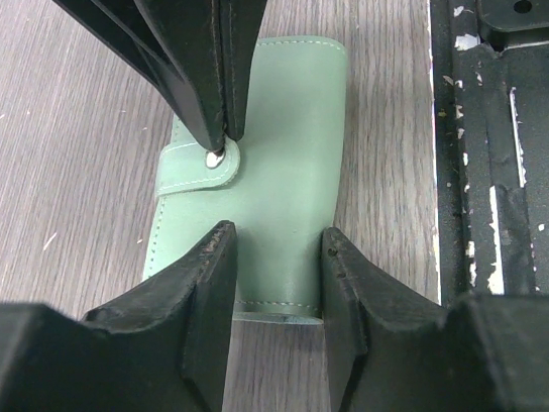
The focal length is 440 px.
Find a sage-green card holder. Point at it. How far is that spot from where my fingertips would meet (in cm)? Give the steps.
Where the fingertips would meet: pixel (277, 234), depth ≈ 14.9 cm
Sage-green card holder: pixel (267, 190), depth ≈ 14.9 cm
Forward = object depth - fingertip depth = 14.9 - 14.9 = 0.0 cm
Right of the fingertips ≈ -0.3 cm
Down from the fingertips ≈ -1.5 cm
Straight-line distance = √(forward² + right² + down²) = √(0.0² + (-0.3)² + (-1.5)²) = 1.5 cm
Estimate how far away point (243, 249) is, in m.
0.144
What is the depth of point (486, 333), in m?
0.033
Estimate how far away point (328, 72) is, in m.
0.163
